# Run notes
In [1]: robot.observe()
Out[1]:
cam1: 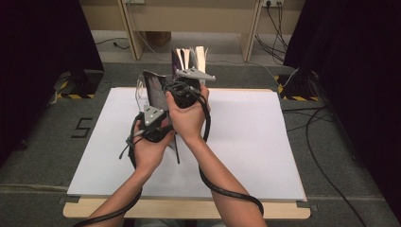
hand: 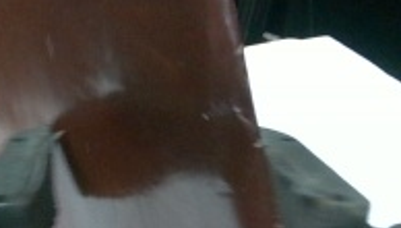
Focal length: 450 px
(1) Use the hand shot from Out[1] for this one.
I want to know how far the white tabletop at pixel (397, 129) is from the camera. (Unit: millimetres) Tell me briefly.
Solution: About 499 mm.
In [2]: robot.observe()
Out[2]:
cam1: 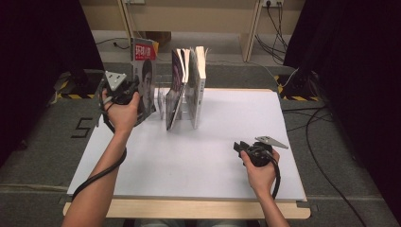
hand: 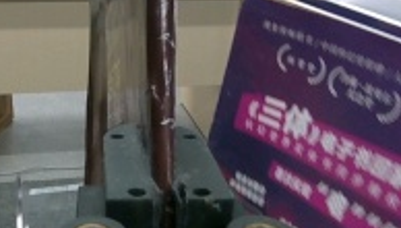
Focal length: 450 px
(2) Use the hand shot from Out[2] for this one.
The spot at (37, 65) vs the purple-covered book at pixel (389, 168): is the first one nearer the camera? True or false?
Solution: False.
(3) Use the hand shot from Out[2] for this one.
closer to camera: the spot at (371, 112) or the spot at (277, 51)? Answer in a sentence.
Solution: That's the spot at (371, 112).
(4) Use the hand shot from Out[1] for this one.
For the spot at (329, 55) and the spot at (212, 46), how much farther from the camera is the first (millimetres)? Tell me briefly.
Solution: 541 mm behind.
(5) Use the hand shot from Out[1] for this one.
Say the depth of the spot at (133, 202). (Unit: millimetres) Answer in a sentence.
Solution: The camera is 88 mm from the spot at (133, 202).
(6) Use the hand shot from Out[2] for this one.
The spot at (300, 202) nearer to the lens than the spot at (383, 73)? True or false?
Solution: False.
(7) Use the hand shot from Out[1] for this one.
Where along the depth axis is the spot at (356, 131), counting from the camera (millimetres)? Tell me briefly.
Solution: Maybe 485 mm.
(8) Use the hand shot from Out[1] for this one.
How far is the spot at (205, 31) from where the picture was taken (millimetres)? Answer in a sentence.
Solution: It's about 73 mm away.
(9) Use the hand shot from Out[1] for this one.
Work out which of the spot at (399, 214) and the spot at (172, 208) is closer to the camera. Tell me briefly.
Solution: The spot at (172, 208), it seems.
